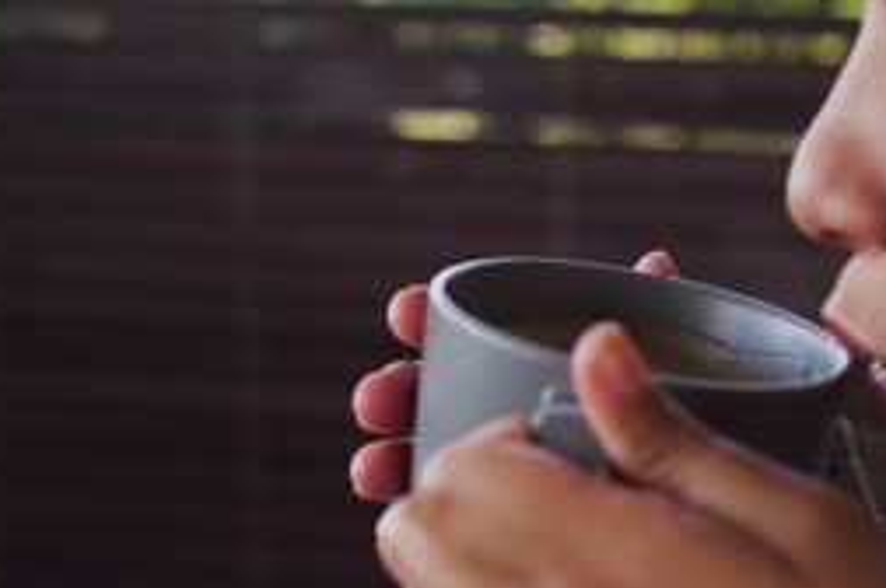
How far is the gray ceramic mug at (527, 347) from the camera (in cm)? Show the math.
Opposite edges: (420, 361), (851, 364)
Physical size ≈ 9.5 cm
Size in pixels = √((851 − 420)² + (364 − 361)²) = 431 px
Focal length ≈ 2160 px
Distance = focal length × physical size / size in pixels = 2160 × 9.5 / 431 = 47.6 cm
